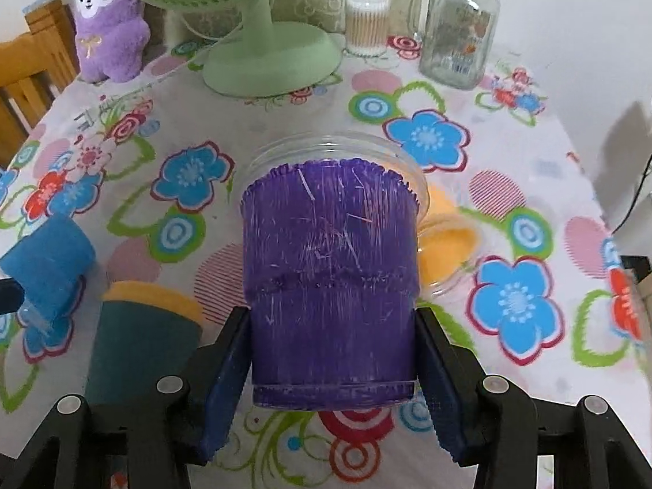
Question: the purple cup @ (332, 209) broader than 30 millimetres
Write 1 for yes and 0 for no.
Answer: 1

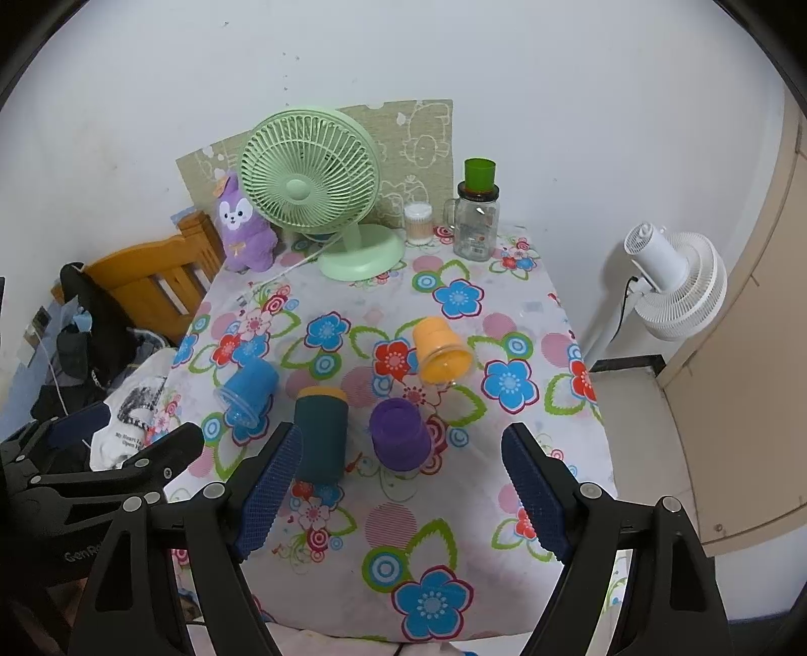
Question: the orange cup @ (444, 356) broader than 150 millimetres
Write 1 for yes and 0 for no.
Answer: 0

